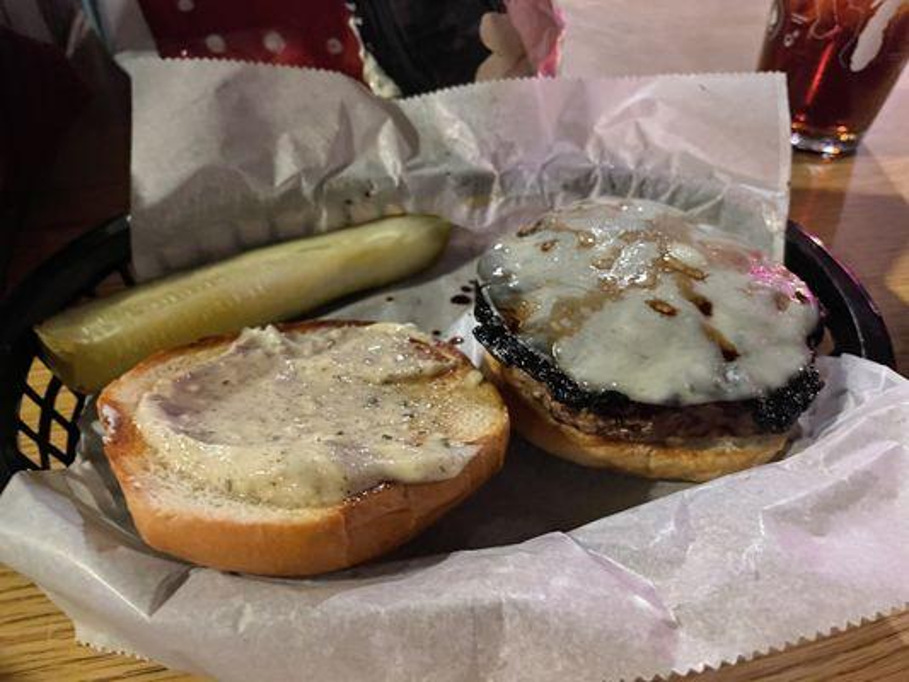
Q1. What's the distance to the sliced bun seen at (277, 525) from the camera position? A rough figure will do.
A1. approximately 310 millimetres

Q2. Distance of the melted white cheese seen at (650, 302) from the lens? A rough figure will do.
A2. approximately 360 millimetres

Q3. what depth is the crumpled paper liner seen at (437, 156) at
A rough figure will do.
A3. approximately 432 millimetres

